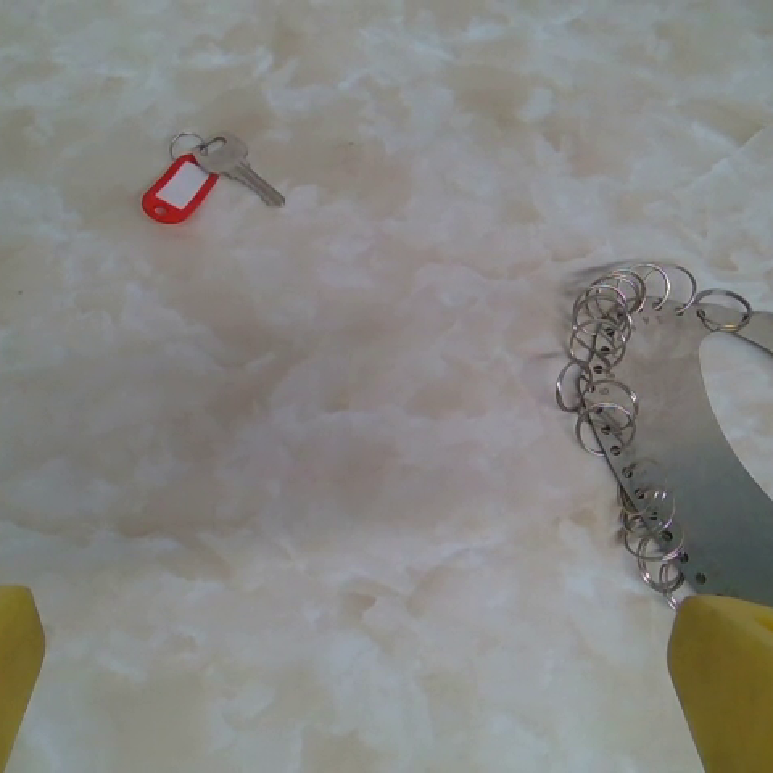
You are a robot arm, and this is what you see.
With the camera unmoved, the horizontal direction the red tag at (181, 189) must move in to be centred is right.
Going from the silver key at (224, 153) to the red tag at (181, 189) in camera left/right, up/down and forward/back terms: 1.8 cm to the left, 2.1 cm down and 1.2 cm back.
